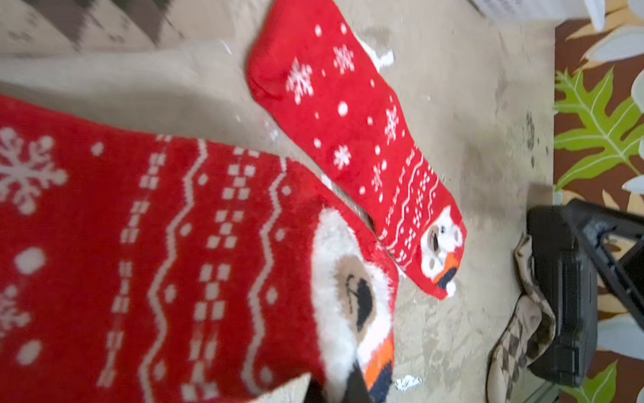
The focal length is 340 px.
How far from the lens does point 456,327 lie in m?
0.324

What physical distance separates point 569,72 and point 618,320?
45.8cm

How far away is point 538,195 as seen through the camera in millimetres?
536

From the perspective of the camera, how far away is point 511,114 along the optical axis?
44.0 cm

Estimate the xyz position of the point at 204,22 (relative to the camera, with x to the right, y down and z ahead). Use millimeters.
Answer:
(-52, -75, 150)

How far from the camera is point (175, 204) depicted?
11.8cm

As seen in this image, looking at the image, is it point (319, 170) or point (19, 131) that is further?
point (319, 170)

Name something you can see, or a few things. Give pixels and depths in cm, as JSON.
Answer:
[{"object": "red snowflake sock", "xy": [70, 257], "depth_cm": 10.7}]

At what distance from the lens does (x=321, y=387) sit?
0.267 ft

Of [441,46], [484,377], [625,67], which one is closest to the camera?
[441,46]

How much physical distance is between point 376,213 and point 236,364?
13.8 centimetres

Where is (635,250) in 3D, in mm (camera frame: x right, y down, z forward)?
(229, 33, 233)

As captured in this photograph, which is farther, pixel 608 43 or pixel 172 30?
pixel 608 43

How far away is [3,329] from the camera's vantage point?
99 mm

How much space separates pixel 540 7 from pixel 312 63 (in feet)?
0.905

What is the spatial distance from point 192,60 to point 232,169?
2.22 inches

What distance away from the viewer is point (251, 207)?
0.390 ft

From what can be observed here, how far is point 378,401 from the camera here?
0.102 m
